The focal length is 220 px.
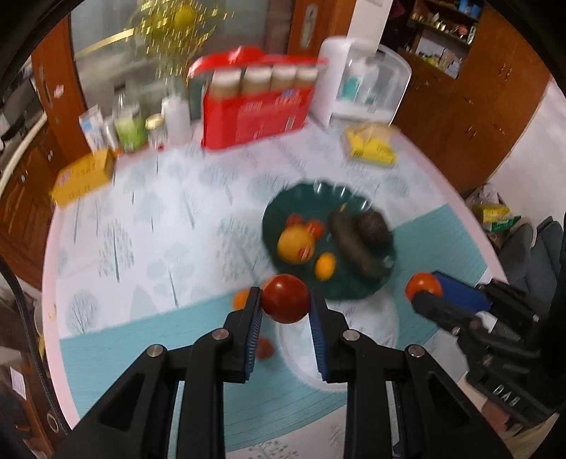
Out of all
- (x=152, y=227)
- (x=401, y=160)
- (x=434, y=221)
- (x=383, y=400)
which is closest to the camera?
(x=383, y=400)

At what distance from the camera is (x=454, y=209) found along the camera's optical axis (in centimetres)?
49.5

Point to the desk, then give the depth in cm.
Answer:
(149, 247), 32.6 cm

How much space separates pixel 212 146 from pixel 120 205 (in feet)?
0.81

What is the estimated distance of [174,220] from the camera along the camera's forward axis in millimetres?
361

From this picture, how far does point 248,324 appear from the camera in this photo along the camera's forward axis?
0.09 meters

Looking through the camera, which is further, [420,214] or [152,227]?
[420,214]

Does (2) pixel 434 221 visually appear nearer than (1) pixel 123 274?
No

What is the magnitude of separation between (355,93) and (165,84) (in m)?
0.51

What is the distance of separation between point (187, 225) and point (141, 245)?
94 millimetres

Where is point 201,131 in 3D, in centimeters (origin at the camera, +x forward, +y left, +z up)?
(51.2, 21.8, 29.5)

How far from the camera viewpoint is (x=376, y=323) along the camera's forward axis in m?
0.31

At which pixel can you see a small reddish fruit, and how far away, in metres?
[264, 348], 0.257 metres

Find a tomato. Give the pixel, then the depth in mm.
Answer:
(285, 298), 110 mm

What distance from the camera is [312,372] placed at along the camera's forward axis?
0.27m

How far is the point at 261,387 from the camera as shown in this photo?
0.25 meters

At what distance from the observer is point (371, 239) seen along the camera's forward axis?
348mm

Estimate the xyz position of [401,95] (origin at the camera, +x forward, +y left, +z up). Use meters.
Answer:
(0.478, -0.364, 0.438)

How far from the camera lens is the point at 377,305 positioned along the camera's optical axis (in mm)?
328

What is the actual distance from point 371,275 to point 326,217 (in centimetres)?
13.9
